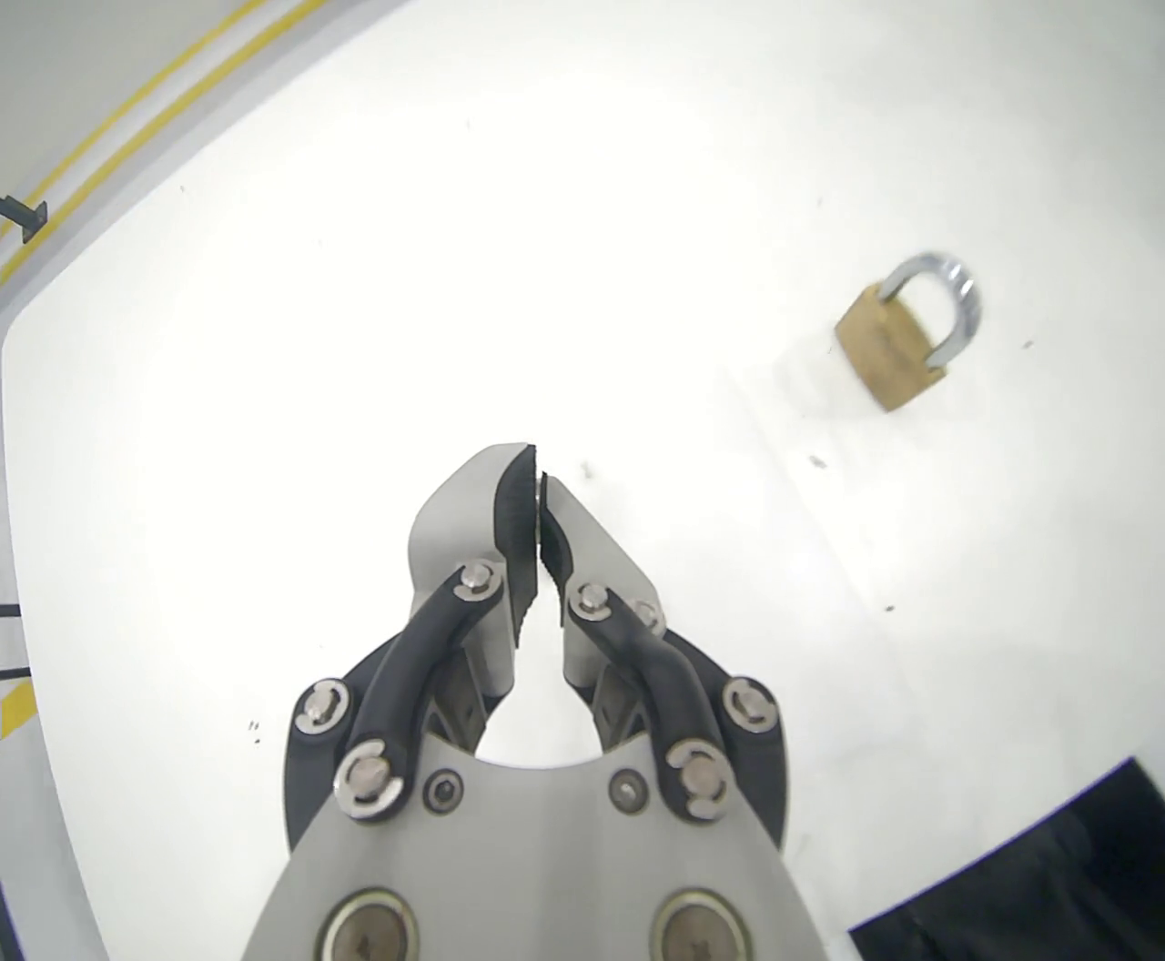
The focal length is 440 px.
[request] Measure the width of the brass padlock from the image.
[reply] 0.039 m
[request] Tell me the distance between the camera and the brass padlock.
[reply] 0.164 m
